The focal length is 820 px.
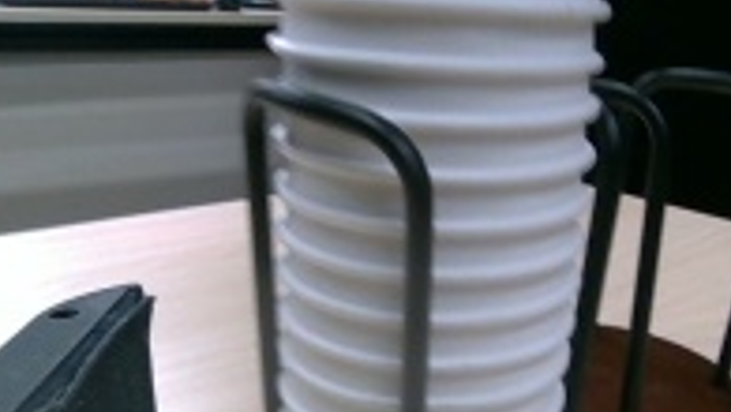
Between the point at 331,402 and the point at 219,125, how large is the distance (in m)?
1.58

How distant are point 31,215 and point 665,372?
1422 mm

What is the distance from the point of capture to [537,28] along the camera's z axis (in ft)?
0.62

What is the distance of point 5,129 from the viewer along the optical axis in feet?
4.85

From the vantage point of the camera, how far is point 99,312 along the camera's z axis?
0.301 feet

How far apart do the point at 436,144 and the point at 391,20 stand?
29 mm

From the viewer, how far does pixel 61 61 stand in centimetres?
151.8

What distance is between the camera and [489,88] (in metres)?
0.19

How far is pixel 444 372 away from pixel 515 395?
0.02 metres

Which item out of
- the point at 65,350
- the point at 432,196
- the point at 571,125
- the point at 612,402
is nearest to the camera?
the point at 65,350

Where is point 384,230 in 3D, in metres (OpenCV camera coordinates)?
(0.005, 0.006, 0.195)

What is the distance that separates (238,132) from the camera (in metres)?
1.79

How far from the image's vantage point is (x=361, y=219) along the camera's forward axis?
19.8cm

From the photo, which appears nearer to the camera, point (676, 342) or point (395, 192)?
point (395, 192)

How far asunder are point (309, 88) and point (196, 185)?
1.59 m

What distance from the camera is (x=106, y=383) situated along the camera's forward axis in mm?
87

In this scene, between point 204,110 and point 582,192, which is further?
point 204,110

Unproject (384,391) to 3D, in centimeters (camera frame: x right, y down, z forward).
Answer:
(0.5, 4.8, 20.8)

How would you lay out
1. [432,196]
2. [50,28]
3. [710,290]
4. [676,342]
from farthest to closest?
[50,28] → [710,290] → [676,342] → [432,196]

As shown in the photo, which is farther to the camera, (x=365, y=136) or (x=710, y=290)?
(x=710, y=290)

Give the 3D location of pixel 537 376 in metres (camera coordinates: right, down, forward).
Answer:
(0.047, 0.047, 0.219)

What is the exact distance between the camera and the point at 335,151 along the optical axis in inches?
7.83
